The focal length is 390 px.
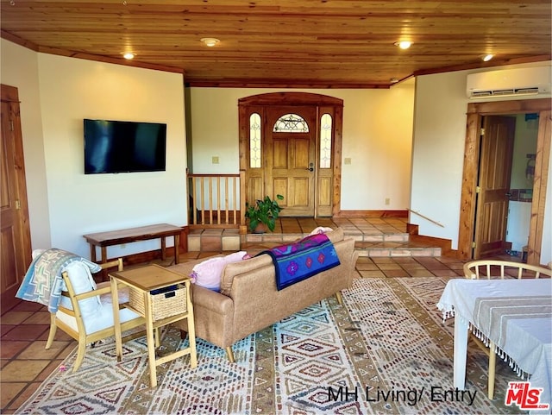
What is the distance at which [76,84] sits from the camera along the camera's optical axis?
15.2 feet

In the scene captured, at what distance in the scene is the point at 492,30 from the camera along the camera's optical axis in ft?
12.3

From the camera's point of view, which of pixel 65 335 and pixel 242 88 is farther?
pixel 242 88

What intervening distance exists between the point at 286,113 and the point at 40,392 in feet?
19.1

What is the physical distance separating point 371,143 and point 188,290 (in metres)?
5.52

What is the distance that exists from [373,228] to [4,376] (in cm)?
530

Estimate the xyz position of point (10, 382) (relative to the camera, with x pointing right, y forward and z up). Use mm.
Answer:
(-1795, 2631, -1185)

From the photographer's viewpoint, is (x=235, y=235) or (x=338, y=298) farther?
(x=235, y=235)

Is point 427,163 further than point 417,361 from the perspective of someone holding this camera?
Yes

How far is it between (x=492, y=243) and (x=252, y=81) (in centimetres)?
465

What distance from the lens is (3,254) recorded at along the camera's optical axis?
3.77 meters

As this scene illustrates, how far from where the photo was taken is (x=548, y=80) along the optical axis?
180 inches

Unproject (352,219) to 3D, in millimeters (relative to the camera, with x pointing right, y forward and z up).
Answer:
(1432, 7293, -227)

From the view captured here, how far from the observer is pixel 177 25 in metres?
3.59

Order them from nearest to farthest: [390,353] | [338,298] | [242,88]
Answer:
[390,353] → [338,298] → [242,88]

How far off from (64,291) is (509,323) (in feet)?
9.11

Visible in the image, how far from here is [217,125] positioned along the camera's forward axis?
23.3ft

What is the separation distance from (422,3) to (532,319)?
2399 mm

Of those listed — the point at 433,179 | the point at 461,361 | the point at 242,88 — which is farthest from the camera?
the point at 242,88

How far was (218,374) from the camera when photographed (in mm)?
2719

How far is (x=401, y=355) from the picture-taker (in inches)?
117

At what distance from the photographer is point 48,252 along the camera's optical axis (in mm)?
2832

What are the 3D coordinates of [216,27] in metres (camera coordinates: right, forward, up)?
(-0.56, 3.64, 1.69)
